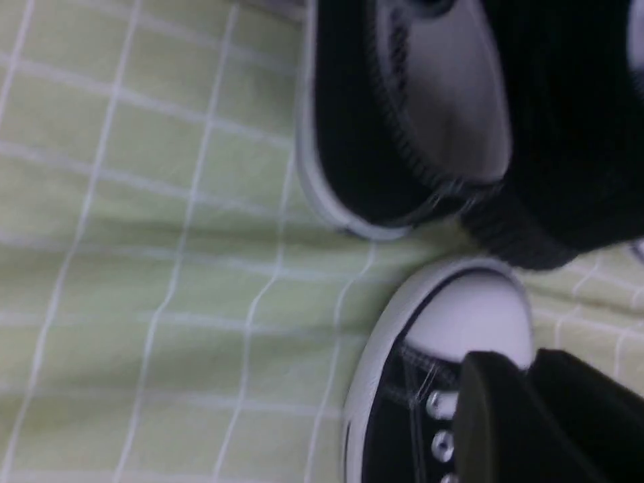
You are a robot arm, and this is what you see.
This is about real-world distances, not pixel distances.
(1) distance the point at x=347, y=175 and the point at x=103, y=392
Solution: 0.16 m
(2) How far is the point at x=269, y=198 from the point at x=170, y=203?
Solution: 0.05 m
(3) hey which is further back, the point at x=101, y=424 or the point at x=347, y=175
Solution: The point at x=101, y=424
